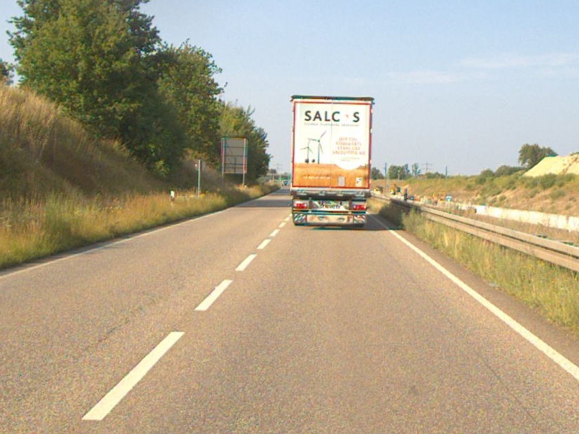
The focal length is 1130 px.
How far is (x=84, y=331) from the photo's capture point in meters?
11.8

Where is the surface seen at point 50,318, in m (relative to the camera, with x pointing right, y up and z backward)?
(-2.70, -1.09, -13.01)

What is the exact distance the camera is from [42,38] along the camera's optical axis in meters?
60.7

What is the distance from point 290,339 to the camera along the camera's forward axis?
11.3 m

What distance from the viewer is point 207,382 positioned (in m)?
8.78

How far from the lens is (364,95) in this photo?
3486 cm

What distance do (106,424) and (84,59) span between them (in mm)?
53954

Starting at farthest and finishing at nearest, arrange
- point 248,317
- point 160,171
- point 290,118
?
point 160,171 → point 290,118 → point 248,317

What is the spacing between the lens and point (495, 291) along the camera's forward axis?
1655 centimetres

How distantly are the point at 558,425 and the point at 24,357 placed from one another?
16.2 feet

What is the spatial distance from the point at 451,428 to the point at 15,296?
9517 millimetres

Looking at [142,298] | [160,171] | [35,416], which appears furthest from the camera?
[160,171]

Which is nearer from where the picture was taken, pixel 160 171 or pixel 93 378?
pixel 93 378

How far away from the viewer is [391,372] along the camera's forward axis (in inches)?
369

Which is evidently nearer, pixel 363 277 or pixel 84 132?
pixel 363 277

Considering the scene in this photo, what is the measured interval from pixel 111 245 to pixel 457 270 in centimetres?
1021

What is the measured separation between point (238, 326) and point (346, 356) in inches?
90.0

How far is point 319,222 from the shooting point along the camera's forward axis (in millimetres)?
35008

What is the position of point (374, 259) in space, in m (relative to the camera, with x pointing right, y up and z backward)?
(1.74, -0.84, -23.09)

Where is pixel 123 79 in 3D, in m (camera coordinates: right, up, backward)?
(-8.90, 7.06, -61.09)

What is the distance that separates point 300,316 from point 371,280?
204 inches

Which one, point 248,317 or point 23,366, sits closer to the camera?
point 23,366

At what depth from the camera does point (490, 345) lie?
35.8ft
